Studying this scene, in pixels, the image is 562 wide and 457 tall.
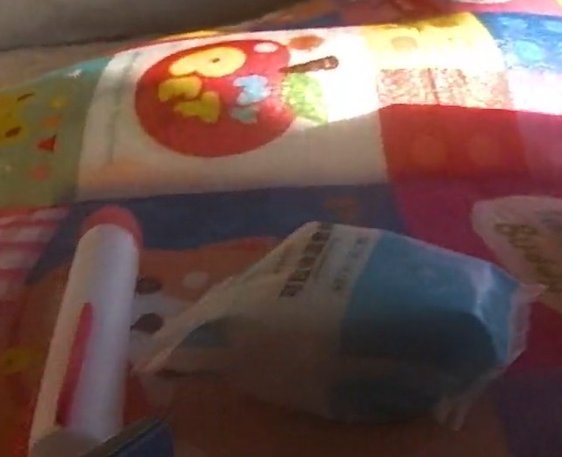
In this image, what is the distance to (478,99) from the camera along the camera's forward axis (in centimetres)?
43.1

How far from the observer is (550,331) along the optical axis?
10.04 inches

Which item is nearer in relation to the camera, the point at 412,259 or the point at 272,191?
the point at 412,259

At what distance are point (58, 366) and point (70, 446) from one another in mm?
33

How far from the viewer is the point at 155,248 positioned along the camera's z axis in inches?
13.22

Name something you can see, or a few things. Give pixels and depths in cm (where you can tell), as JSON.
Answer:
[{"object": "clear bag", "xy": [371, 328]}, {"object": "white tube", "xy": [92, 328], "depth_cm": 21.9}]

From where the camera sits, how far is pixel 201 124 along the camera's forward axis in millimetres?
426

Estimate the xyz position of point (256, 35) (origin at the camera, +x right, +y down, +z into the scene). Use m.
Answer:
(-0.022, -0.151, 0.496)

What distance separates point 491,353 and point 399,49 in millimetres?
320

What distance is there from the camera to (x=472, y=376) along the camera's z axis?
0.189 m

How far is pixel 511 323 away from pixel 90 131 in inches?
12.54

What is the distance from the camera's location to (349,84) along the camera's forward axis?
0.439m

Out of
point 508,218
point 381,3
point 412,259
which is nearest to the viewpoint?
point 412,259

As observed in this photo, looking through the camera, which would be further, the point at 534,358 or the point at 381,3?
the point at 381,3

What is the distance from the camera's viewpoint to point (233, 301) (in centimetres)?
21.3

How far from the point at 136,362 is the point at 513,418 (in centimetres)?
14.5

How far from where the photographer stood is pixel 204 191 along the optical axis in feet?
1.312

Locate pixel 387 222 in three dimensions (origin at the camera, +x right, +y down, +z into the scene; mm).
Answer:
(58, -4, 354)
